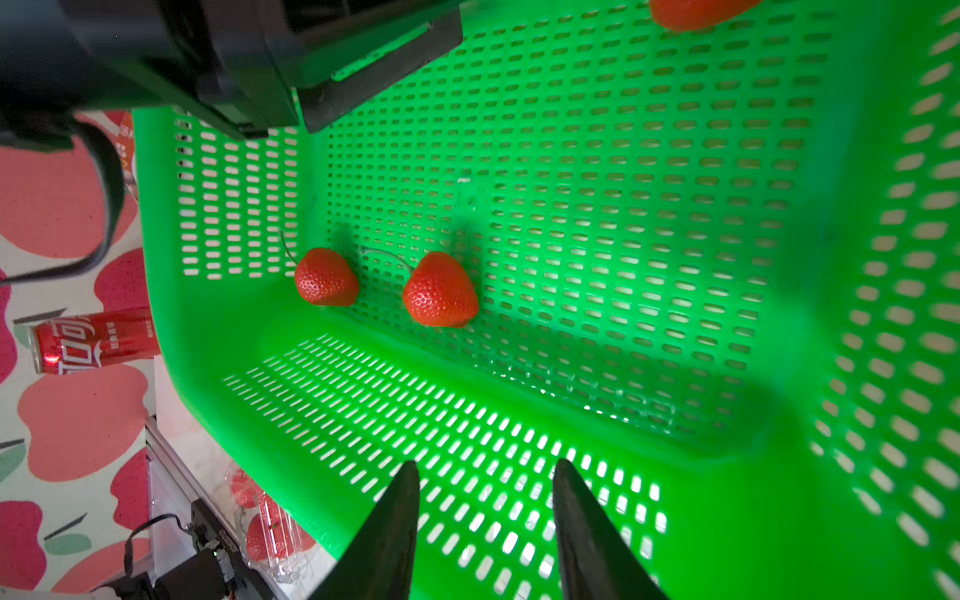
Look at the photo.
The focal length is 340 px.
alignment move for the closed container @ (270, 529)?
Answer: 19.6 cm left and 23.4 cm down should do it.
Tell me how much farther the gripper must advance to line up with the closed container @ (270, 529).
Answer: Something like 12.4 cm.
